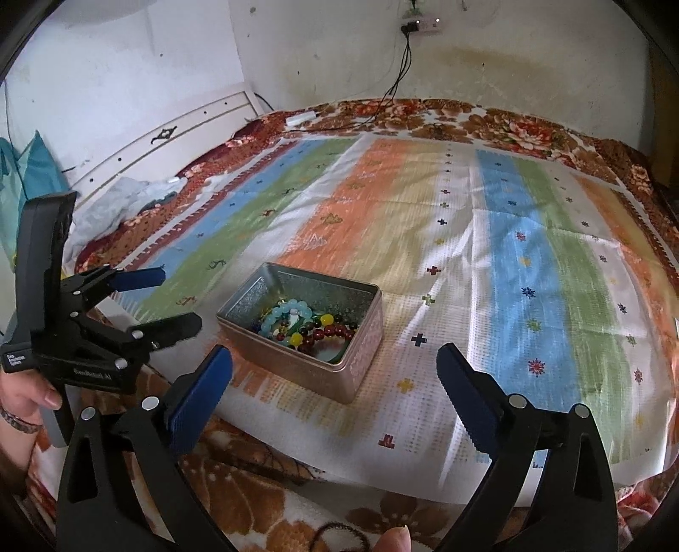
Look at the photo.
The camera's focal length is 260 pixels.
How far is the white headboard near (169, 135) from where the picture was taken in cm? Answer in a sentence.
The camera is 83.4 centimetres from the white headboard near (169, 135).

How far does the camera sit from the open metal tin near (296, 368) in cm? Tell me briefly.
Maybe 21.0 centimetres.

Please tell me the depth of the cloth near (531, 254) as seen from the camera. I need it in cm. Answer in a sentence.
It's 32.1 centimetres away.

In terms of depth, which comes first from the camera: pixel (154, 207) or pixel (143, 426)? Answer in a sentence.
Pixel (143, 426) is closest.

